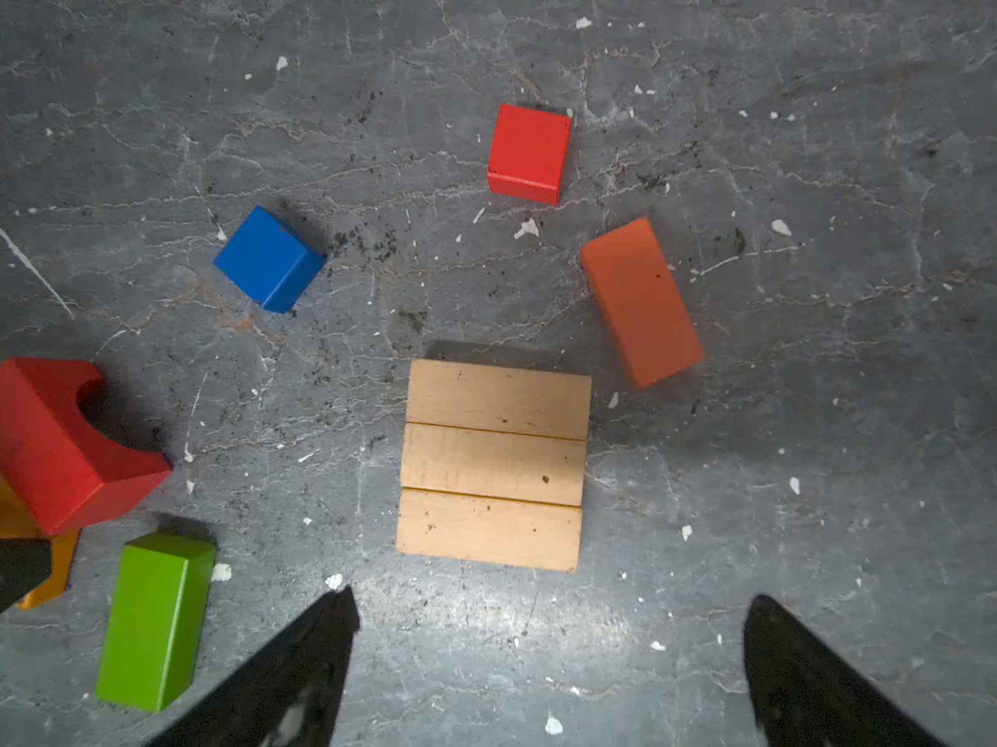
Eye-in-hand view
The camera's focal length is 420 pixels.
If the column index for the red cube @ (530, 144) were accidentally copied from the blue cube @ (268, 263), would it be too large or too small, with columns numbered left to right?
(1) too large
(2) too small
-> (2)
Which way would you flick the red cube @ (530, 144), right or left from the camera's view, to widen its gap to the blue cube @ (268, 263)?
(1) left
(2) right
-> (2)
